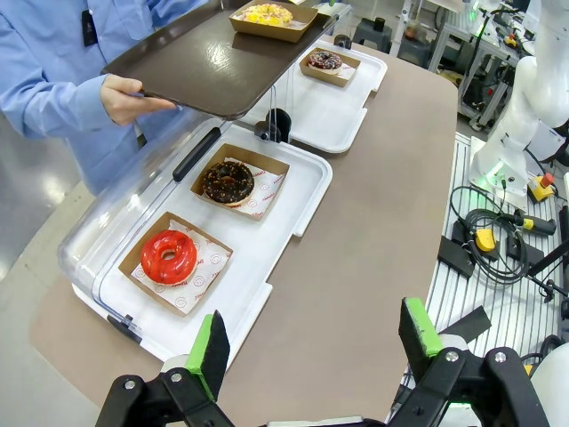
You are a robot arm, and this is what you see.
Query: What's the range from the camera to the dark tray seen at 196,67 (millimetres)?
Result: 478
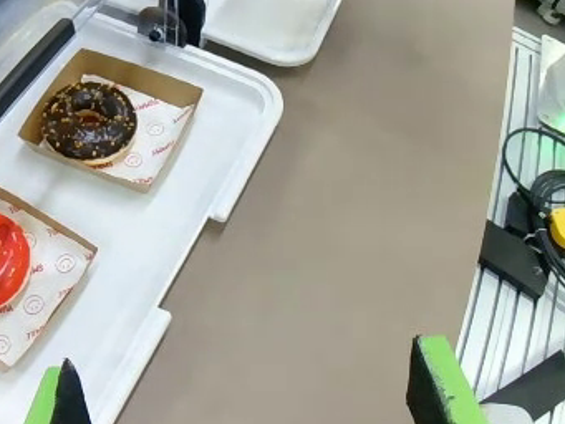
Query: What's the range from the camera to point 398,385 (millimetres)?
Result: 513
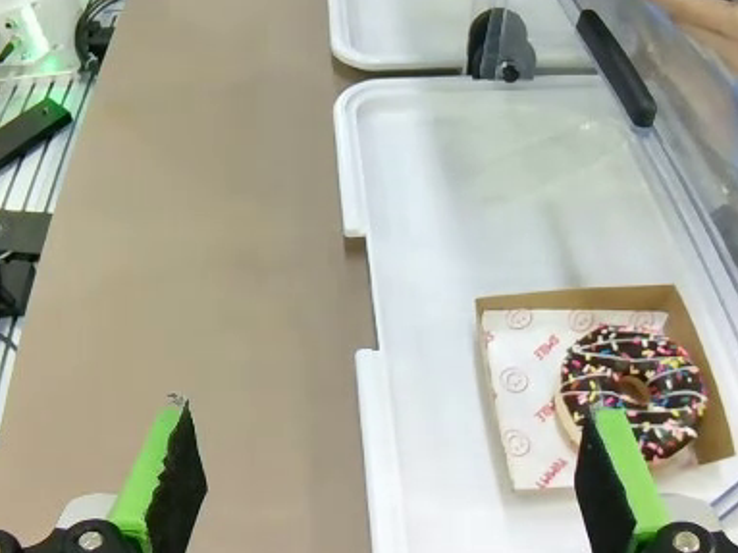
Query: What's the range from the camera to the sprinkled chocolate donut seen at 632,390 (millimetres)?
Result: 395
